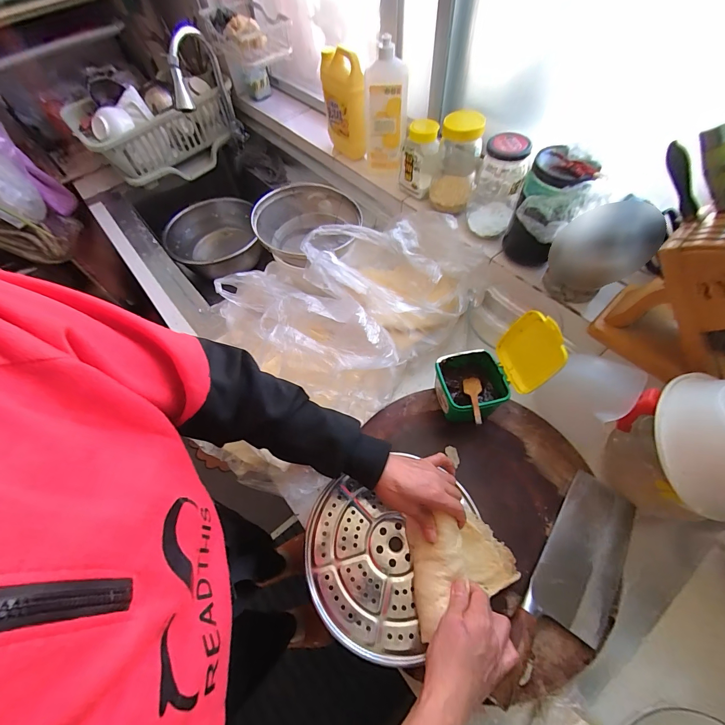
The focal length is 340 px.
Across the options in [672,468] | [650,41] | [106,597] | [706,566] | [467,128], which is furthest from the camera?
[650,41]

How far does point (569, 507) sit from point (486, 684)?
0.831 ft

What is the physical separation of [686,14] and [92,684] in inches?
53.47

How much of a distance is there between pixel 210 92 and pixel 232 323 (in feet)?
2.522

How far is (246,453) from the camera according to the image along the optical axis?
567mm

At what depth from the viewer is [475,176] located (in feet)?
2.172

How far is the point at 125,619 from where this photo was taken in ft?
0.649

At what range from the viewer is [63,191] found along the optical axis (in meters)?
1.033

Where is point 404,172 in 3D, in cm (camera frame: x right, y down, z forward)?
(9.3, -41.8, 74.4)

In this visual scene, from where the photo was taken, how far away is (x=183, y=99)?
2.812 ft

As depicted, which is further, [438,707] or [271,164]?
[271,164]

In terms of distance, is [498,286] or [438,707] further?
[498,286]

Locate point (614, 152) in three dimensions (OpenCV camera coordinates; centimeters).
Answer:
(84.3, -70.4, 112.8)

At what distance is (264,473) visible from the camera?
0.558 m

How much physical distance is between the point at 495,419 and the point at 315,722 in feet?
3.745

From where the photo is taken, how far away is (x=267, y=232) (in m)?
0.691

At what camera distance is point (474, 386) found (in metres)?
0.538

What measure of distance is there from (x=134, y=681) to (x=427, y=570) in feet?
1.026

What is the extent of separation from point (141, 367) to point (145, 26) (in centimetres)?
134.0

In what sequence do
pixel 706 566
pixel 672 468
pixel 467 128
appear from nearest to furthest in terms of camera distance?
pixel 672 468 → pixel 706 566 → pixel 467 128

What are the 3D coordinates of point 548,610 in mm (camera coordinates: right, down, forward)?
(229, 304, 414)

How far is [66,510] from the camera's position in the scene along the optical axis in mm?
185

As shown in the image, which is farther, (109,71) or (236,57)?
(109,71)
